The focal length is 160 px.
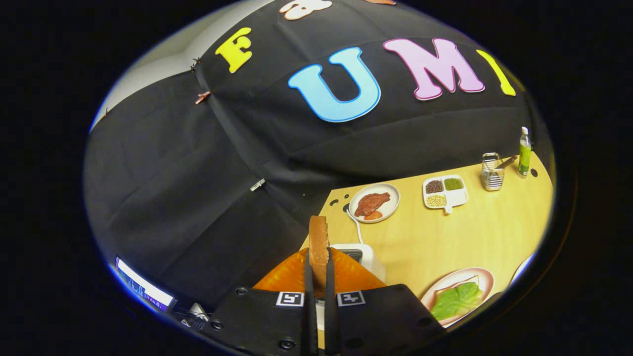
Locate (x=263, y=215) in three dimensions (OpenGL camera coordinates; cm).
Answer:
(-32.8, -20.4, -86.5)

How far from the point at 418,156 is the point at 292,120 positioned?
583mm

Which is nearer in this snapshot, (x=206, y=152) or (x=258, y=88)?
(x=258, y=88)

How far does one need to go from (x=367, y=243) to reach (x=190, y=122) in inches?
43.13

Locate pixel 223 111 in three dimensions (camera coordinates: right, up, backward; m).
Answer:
(-0.608, 0.523, -0.775)

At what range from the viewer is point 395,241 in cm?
41.5

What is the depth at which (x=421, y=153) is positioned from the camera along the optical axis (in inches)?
21.87

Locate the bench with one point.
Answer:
(475,232)

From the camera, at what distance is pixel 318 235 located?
139 mm

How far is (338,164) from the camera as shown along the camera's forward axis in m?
0.77

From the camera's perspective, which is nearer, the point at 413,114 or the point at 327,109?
the point at 413,114

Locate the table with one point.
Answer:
[494, 232]

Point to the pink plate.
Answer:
[487,278]

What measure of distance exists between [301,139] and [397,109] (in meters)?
0.46

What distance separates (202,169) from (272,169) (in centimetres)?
41.0

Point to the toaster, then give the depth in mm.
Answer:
(363,257), 264 mm

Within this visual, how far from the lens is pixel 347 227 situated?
0.57m

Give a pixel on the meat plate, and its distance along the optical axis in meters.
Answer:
(374, 202), 0.577 meters

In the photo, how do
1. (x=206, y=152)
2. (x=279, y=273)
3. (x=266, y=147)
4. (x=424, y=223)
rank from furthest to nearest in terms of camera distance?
(x=266, y=147) > (x=206, y=152) > (x=424, y=223) > (x=279, y=273)

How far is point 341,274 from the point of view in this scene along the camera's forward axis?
0.10 metres

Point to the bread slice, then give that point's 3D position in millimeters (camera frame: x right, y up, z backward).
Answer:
(318, 242), at (-2, -57, -132)

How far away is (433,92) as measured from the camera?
0.37 m

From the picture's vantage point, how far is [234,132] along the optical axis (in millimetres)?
830
